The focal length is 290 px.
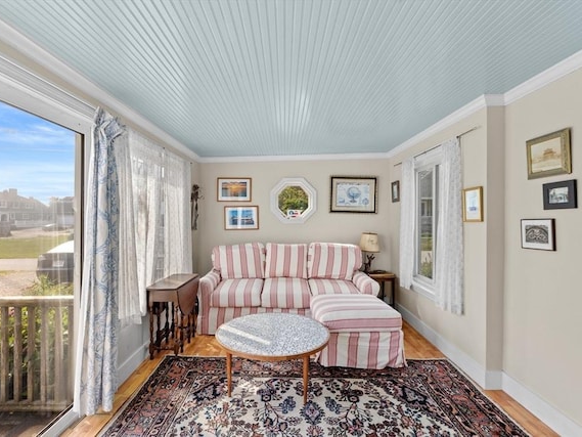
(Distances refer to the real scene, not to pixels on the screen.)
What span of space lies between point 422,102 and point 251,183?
8.60 ft

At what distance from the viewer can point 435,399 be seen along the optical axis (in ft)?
7.36

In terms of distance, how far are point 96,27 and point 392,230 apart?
3.94 metres

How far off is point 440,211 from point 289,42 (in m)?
2.25

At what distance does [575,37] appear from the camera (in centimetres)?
160

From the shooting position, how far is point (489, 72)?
1965 mm

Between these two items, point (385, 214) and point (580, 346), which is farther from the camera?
point (385, 214)

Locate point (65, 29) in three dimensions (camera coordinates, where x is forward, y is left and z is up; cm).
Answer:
(138, 110, 92)

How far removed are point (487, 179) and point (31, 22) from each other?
3.06 m

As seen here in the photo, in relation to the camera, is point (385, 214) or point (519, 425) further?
point (385, 214)

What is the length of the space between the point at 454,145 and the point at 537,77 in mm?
780

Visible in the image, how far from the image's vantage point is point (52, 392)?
1.86m

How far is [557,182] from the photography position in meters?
1.93

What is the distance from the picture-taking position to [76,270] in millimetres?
2015

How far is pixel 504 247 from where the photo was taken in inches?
94.3

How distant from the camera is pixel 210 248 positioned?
445cm

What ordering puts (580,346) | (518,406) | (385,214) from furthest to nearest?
(385,214) → (518,406) → (580,346)

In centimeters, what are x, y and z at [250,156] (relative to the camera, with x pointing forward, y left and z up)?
(439, 63, 94)

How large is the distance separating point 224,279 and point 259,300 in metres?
0.70

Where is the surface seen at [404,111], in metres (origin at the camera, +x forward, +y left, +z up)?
(2.66, -1.01, 0.96)

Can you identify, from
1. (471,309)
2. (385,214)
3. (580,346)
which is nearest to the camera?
(580,346)

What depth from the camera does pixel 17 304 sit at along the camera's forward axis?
5.20 ft

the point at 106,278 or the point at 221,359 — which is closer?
the point at 106,278
